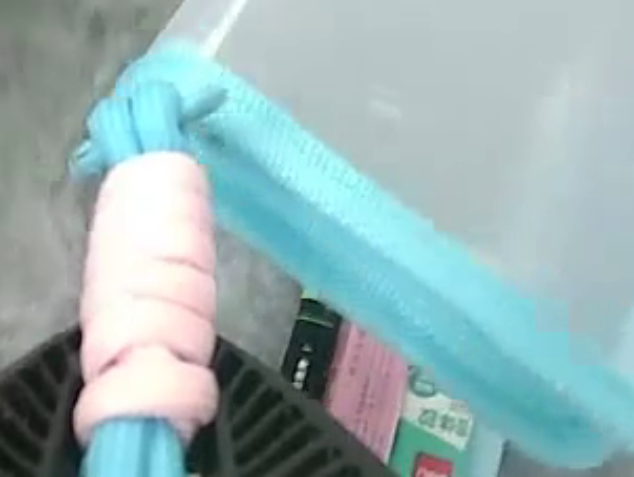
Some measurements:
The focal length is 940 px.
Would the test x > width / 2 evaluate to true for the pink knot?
no
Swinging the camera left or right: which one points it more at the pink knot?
left
